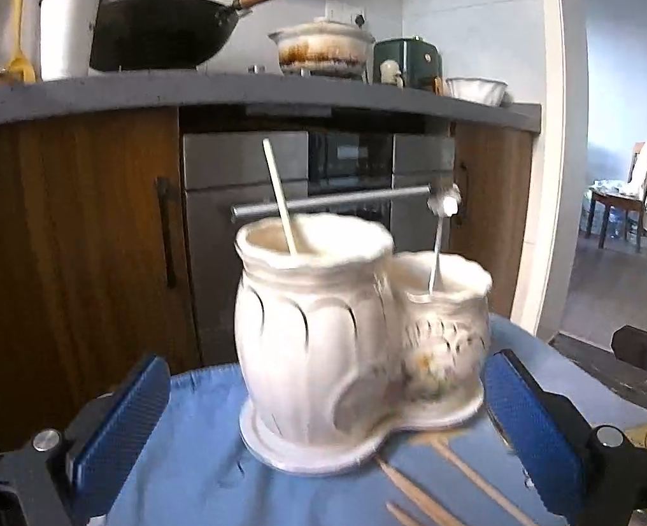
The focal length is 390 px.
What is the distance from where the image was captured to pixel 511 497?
20.1 cm

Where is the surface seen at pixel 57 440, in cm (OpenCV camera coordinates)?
(-5.7, 3.8, 6.3)

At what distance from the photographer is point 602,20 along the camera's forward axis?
241.2cm

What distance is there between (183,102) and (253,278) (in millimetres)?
347

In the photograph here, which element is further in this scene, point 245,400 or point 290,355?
point 245,400

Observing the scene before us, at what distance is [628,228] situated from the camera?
8.433ft

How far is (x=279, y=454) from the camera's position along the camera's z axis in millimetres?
226

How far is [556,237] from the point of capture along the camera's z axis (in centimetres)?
107.8

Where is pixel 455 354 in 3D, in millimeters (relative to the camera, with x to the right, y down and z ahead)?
(81, 57, 229)

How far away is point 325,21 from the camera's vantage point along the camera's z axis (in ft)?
2.813

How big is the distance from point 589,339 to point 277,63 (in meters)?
1.575

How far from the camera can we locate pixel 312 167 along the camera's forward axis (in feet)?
2.026

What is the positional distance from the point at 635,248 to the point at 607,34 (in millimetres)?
1977

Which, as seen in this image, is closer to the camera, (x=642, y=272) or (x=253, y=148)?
(x=253, y=148)

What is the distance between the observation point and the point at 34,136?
0.357 metres

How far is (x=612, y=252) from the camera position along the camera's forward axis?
96.33 inches

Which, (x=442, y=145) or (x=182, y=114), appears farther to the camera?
(x=442, y=145)

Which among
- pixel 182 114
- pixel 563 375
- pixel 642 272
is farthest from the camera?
pixel 642 272

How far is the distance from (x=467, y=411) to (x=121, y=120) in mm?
486

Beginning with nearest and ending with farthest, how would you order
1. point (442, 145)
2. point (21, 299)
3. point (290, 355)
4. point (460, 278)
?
point (290, 355), point (460, 278), point (21, 299), point (442, 145)

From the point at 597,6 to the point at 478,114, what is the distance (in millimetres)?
3393

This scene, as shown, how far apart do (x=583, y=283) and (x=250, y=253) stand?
7.540 ft

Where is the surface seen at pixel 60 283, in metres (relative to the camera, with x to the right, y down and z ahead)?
(-0.341, 0.029, 0.425)
